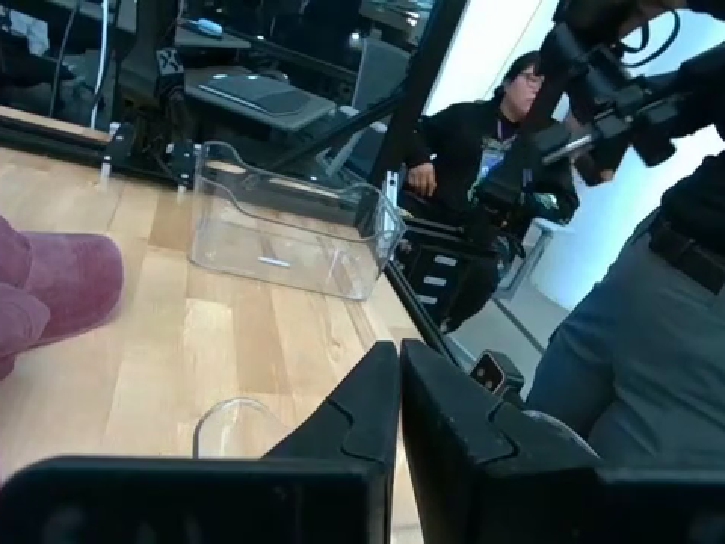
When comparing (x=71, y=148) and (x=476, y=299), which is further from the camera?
(x=476, y=299)

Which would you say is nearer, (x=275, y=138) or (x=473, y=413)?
(x=473, y=413)

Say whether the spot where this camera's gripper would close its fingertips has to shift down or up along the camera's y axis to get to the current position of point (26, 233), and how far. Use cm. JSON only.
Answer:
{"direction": "up", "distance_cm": 5.4}

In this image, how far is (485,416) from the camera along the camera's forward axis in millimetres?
70

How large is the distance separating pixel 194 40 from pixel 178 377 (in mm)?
1158

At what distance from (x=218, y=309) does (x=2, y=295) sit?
208 millimetres

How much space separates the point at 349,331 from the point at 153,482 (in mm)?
533

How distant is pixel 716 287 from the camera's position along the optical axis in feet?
1.972

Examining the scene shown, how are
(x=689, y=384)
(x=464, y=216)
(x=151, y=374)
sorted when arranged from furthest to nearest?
(x=464, y=216)
(x=689, y=384)
(x=151, y=374)

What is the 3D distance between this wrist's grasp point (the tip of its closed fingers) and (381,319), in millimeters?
510

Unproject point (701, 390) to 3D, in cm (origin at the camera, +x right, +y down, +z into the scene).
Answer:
(41.1, 14.4, 60.3)

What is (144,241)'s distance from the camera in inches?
22.61

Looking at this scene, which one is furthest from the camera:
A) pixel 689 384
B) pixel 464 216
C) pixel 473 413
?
pixel 464 216

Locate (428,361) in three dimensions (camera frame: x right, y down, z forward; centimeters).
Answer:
(1.2, 1.7, 9.2)

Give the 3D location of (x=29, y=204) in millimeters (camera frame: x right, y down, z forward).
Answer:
(-389, -79, 552)

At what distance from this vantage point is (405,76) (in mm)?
763

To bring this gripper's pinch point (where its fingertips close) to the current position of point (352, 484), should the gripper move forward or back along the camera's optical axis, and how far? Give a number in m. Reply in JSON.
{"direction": "back", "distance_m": 0.076}

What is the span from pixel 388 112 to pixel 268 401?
52.9cm

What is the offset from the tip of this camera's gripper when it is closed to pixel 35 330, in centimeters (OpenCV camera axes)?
(-23.1, 2.0, 21.5)

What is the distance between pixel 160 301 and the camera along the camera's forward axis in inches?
19.06

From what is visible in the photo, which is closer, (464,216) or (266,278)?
(266,278)

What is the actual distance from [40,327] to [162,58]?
0.459m

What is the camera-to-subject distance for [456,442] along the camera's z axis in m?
0.063

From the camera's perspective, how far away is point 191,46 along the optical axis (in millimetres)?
1238

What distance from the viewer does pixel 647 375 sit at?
0.663 m

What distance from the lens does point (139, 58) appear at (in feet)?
2.119

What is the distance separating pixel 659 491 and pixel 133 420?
37.6 centimetres
